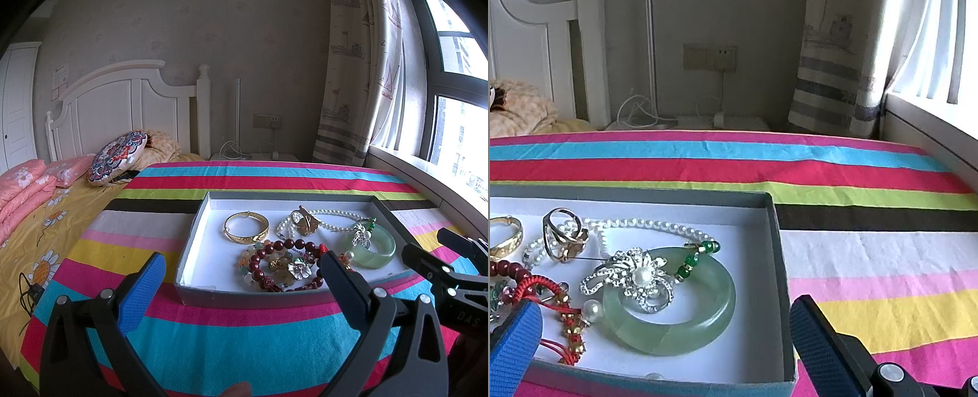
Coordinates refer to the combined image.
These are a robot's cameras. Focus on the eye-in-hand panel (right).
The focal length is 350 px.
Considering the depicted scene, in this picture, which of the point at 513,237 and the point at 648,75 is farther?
the point at 648,75

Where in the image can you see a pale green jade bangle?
(665, 337)

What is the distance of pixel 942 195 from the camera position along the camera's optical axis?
0.382 m

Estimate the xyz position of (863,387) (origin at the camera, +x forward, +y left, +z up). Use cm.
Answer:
(6.7, -3.2, -4.2)

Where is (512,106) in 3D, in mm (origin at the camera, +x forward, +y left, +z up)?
(924, 698, 312)

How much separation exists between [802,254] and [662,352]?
0.457 ft

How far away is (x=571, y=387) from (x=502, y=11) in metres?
1.306

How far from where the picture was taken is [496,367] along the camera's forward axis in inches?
2.47

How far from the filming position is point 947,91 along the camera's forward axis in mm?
661

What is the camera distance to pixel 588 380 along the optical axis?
5.14 inches

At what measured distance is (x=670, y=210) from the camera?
28.3 cm

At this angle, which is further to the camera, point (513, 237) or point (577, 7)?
point (577, 7)

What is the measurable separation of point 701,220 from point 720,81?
923mm

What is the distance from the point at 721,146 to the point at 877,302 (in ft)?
1.007

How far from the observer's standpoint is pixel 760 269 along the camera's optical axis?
237 mm

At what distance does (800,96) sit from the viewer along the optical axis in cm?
88.7

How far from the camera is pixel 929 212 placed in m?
0.341

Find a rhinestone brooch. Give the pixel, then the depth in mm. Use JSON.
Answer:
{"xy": [637, 278], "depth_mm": 189}

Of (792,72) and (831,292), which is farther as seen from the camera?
(792,72)
